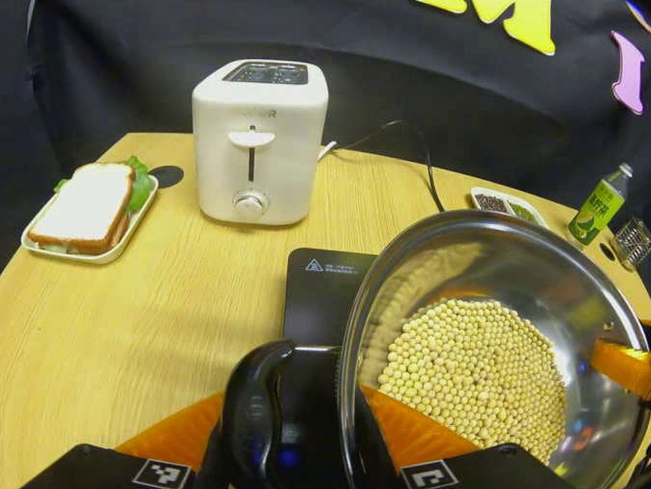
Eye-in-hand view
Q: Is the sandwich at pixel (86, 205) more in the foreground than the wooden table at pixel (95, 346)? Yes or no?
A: No
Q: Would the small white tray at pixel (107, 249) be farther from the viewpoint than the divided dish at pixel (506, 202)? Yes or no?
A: No
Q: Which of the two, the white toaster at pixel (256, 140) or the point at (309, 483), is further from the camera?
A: The white toaster at pixel (256, 140)
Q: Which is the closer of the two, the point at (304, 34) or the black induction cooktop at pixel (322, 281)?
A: The black induction cooktop at pixel (322, 281)
